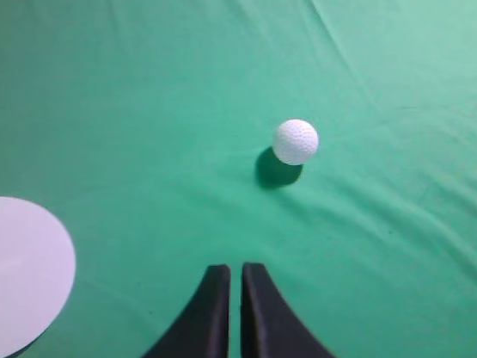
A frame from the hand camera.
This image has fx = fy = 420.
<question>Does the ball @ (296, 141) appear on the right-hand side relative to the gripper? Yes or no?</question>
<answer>yes</answer>
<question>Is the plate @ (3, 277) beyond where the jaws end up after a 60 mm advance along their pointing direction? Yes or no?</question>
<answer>yes</answer>
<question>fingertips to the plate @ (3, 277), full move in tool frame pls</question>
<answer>left: 165 mm, down: 98 mm and forward: 158 mm</answer>
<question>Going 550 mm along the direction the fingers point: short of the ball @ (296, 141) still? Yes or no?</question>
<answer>no</answer>
